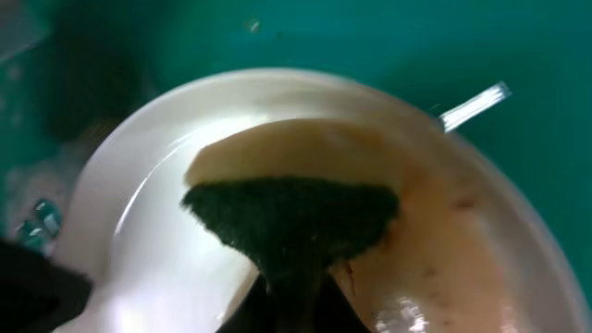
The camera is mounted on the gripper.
the plate located at [158, 230] sideways distance from gripper ... Left by 61 mm.
